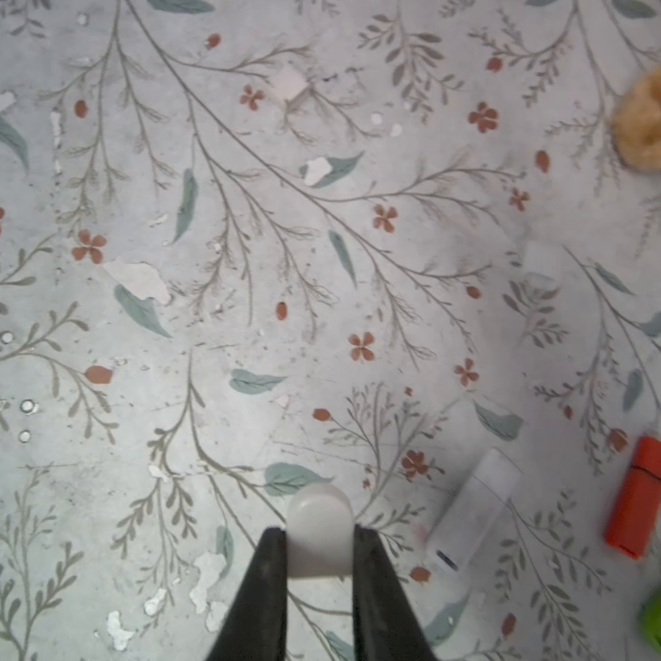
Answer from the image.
I'd like to know which is nearer the camera: the usb drive cover or the white usb drive at [473, 511].
the usb drive cover
Not the pixel distance, the real one: how far is the white usb drive at [473, 511] from the floral table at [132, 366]? Round it. Don't use digits.
seventeen centimetres
what is distance between the usb drive cover at [319, 536] and the red drive at [638, 497]
Round it. Don't use digits.
nineteen centimetres
